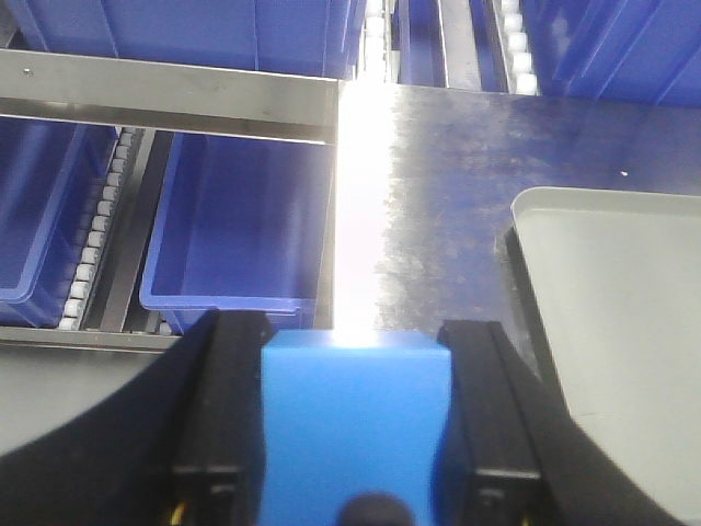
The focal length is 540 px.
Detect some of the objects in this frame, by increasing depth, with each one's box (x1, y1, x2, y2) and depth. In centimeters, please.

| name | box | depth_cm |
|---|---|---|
| gray plastic tray | [513, 187, 701, 525] | 39.5 |
| blue plastic bin | [522, 0, 701, 106] | 50.9 |
| blue plastic bin | [8, 0, 366, 78] | 51.2 |
| blue plastic bin | [140, 135, 334, 333] | 110.5 |
| blue plastic bin | [0, 118, 115, 327] | 116.4 |

